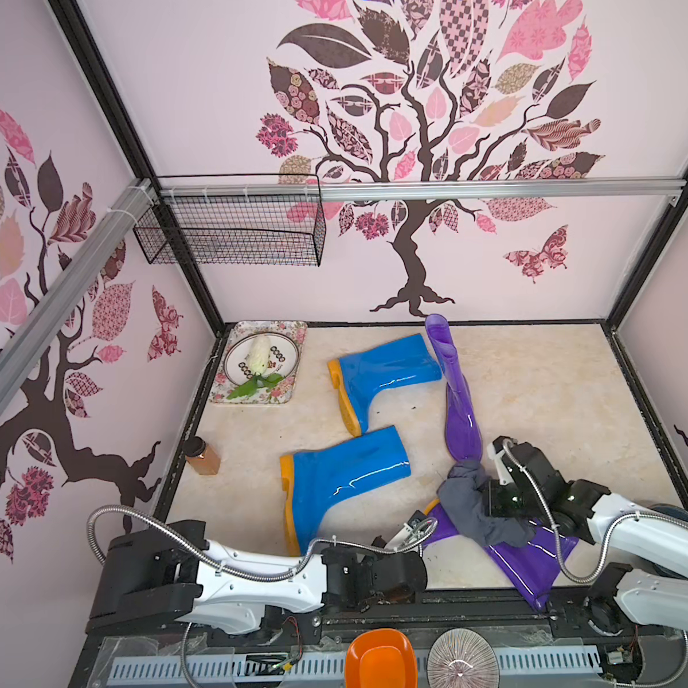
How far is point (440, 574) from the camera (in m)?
0.805
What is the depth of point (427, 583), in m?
0.624
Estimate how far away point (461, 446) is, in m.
0.945
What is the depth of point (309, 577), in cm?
53.9
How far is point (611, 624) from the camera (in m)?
0.657
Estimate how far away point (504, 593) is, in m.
0.784
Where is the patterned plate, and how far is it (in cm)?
(283, 356), 114.3 cm
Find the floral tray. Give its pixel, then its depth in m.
(225, 386), 1.086 m
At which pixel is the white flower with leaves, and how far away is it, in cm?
(259, 349), 110.8 cm
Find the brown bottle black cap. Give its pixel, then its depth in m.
(203, 458), 0.876 m
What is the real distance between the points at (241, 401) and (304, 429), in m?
0.186
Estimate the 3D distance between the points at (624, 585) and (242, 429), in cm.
84.5
